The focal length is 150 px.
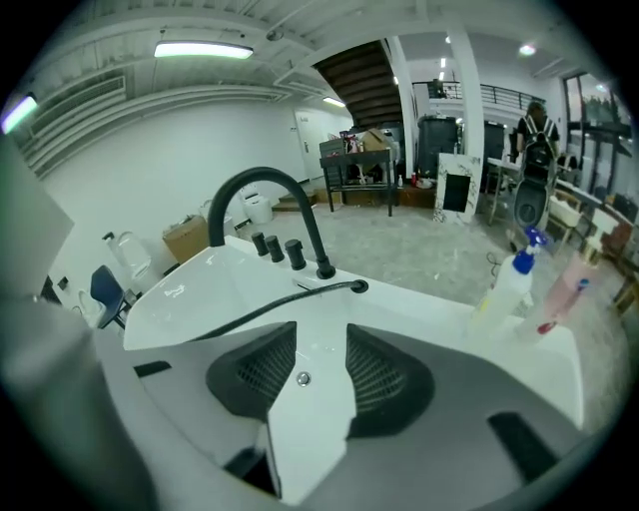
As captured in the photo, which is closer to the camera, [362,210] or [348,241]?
[348,241]

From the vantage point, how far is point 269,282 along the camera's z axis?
0.563 metres

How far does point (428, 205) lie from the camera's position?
1851 mm

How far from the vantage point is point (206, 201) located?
1.964m

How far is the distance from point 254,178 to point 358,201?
2492mm

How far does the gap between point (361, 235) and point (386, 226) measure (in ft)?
1.167

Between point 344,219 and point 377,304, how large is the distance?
1.881m

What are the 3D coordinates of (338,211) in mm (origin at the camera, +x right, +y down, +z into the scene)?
(273, -692, 2376)

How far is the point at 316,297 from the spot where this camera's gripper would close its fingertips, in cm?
32.0

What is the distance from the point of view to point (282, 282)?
0.502 metres

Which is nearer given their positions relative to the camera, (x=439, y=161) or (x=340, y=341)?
(x=340, y=341)

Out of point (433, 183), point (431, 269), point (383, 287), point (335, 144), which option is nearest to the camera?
point (383, 287)

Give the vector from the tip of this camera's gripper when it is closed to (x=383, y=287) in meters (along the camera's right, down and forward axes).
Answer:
(0.151, 0.027, 0.226)

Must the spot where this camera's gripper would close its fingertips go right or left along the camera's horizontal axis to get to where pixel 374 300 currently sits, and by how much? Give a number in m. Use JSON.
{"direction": "right", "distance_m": 0.122}

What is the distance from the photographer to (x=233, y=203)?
251.4cm

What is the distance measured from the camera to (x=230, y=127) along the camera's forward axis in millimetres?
2024

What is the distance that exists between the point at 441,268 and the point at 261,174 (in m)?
1.327

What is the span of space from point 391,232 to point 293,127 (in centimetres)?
369.9

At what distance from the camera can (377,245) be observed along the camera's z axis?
1430 millimetres

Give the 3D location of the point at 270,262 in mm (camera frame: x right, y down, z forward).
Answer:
(-183, 33, 512)

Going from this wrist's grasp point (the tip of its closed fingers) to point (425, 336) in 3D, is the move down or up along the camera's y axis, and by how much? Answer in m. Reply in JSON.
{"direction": "down", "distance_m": 0.119}

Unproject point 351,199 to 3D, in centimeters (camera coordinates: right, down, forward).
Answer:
(51.9, -95.2, 250.6)

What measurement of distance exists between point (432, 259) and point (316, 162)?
425.7cm

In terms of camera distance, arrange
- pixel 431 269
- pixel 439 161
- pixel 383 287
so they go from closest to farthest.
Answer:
pixel 383 287, pixel 431 269, pixel 439 161

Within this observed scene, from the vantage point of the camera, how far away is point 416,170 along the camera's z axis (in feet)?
6.479

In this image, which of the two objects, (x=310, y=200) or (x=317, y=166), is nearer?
(x=310, y=200)

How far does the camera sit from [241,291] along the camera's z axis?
2.707 ft
